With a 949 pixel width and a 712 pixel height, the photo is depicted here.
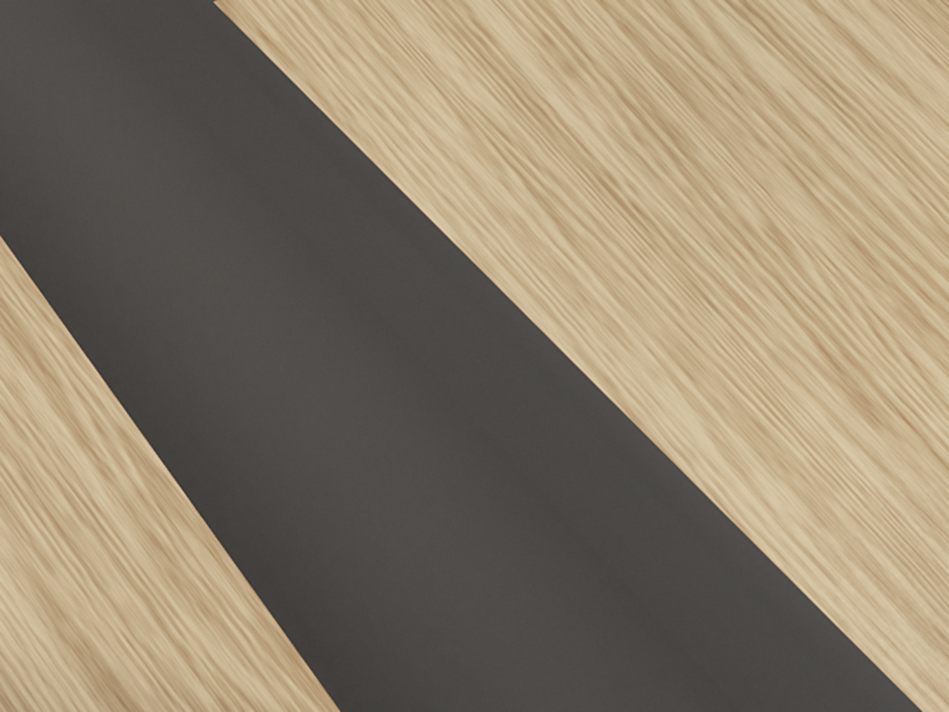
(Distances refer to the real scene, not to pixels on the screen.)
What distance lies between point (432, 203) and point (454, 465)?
39.3 centimetres

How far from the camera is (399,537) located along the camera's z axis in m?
0.19

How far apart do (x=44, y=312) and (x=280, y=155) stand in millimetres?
353

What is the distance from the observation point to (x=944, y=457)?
21.45 inches

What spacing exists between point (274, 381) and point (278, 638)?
13.01 inches

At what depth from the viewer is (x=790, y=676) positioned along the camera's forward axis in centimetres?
17.0

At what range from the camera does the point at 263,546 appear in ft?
0.67

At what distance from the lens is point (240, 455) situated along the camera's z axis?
206mm

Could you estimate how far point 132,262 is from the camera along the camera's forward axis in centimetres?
22.4

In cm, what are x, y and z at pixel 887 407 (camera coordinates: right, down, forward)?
(13.7, 1.7, 55.1)

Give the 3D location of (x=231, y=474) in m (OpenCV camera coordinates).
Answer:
(-0.030, 0.015, 0.208)

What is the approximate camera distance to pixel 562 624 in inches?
6.88

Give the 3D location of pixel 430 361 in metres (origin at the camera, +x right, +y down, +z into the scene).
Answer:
(-0.005, 0.001, 0.199)

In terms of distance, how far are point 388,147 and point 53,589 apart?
0.19 meters

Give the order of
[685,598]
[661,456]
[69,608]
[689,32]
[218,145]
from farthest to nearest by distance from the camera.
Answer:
[689,32] > [69,608] > [218,145] > [661,456] > [685,598]

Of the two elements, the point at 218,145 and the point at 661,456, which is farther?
the point at 218,145

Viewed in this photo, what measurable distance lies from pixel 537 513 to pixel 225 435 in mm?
46

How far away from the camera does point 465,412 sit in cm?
19.3

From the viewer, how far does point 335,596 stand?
193 mm

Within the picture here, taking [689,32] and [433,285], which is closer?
[433,285]

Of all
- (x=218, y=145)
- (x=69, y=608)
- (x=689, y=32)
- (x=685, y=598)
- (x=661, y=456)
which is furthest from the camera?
(x=689, y=32)
